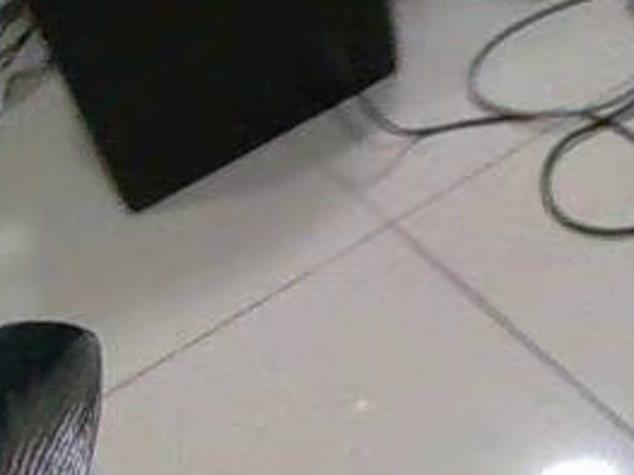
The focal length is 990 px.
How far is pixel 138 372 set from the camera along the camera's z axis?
0.952 m

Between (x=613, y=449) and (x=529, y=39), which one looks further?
(x=529, y=39)

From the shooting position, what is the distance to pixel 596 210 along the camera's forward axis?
3.175 ft

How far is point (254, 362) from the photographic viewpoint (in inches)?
36.55

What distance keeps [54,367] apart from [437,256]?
0.894 metres

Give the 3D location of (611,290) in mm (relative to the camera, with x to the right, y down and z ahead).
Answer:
(268, 49, 898)

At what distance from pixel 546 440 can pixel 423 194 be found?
31.9 centimetres

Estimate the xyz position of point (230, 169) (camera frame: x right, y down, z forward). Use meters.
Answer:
(-0.101, -0.077, 1.136)

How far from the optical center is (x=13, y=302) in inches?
41.81

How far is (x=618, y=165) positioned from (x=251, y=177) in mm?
397

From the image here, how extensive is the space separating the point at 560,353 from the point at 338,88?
45.2cm

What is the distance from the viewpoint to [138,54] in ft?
3.314

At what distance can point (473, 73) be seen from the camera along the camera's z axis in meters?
1.160

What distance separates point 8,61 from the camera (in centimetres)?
137.1

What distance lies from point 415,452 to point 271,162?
425 millimetres

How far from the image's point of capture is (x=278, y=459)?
2.797 feet

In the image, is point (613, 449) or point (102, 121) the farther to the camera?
point (102, 121)

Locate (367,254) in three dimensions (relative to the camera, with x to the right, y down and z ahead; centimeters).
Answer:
(5.0, 1.8, 99.4)

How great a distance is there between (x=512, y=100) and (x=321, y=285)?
12.67 inches

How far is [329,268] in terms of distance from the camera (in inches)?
39.06
